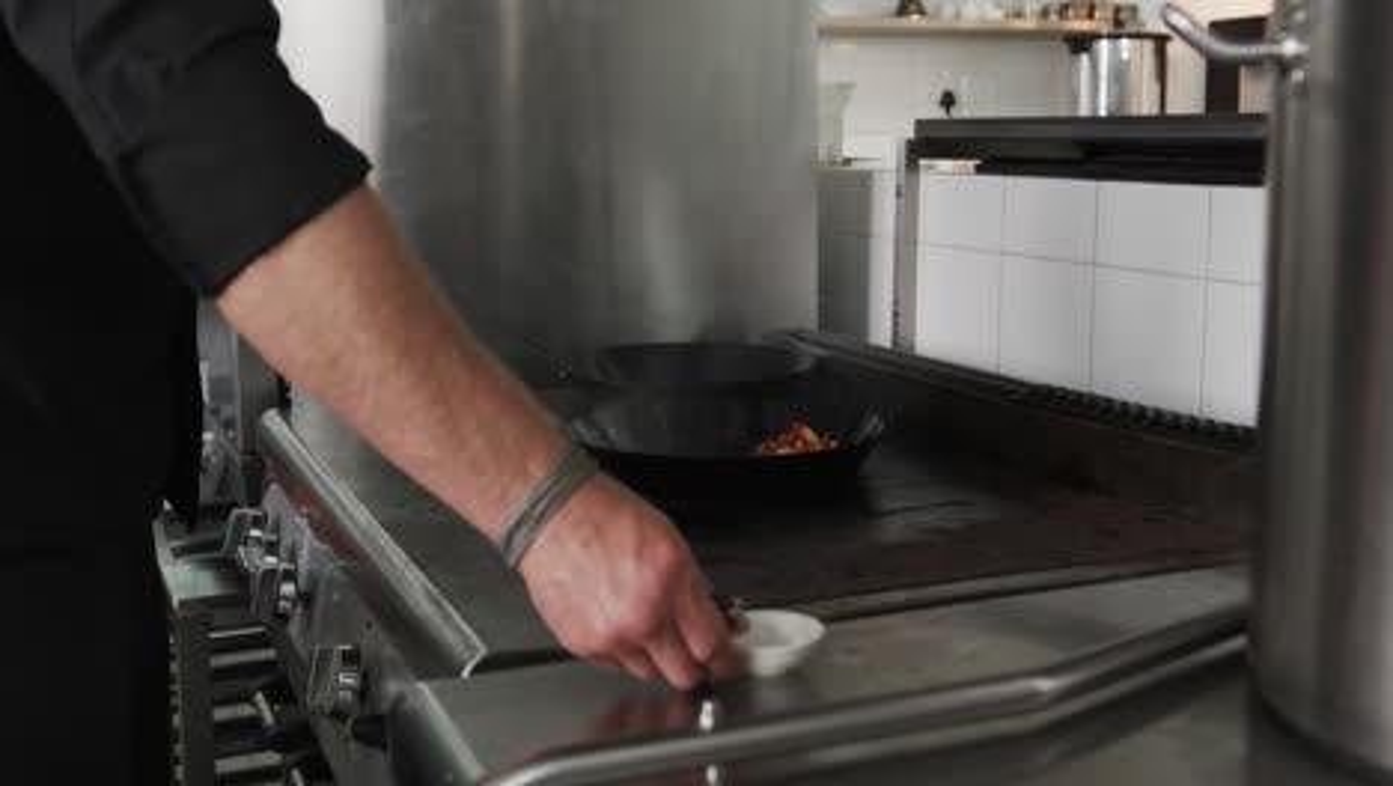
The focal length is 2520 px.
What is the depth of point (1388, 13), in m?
1.429
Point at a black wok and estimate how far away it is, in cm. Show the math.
Location: (730, 436)
Edge pixels: (581, 442), (882, 430)
Span in pixels = √((882 - 581)² + (442 - 430)²) = 301 px
Actual span ≈ 26.8 cm
Depth = focal length × actual span / span in pixels = 2520 × 26.8 / 301 = 224.4 cm
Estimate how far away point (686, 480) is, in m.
2.028
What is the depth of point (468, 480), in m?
1.516
